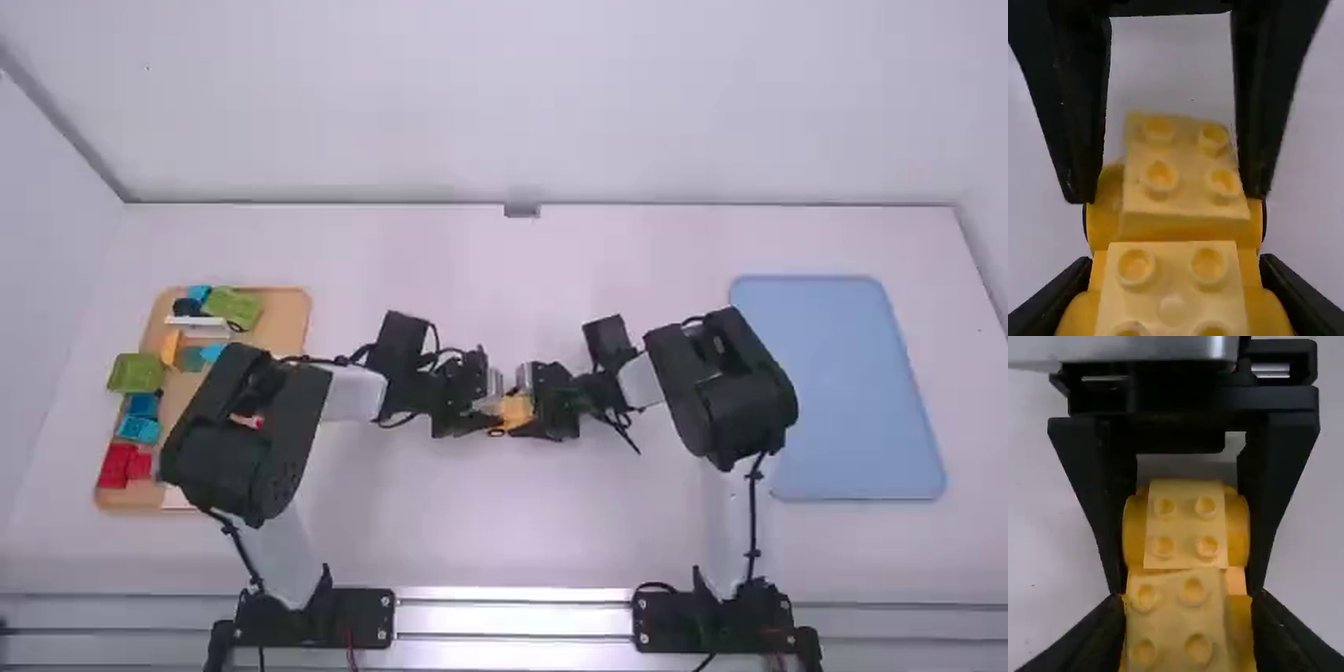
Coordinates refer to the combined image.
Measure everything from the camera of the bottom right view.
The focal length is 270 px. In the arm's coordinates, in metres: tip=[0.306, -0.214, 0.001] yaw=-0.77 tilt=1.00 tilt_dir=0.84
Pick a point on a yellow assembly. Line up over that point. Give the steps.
Yellow assembly: pixel (1179, 605)
Going straight down, the gripper lands at: (1188, 605)
Error right in the picture: about -0.003 m
Error up in the picture: about -0.001 m
Picture right, in the arm's axes = (cos(yaw), sin(yaw)) = (cos(-0.77), sin(-0.77)) = (0.718, -0.696)
Picture up, in the arm's axes = (-sin(yaw), cos(yaw)) = (0.696, 0.718)
Move = error right * picture right + error up * picture up = -0.003 * (0.718, -0.696) + (-0.001) * (0.696, 0.718) = (-0.003, 0.001) m
New position = tip + move = (0.306, -0.214) + (-0.003, 0.001) = (0.303, -0.213) m
Length of the move = sqrt((-0.003)^2 + 0.001^2) = 0.003 m
Lined up to begin with (within 0.02 m)? 0.003 < 0.02, so yes
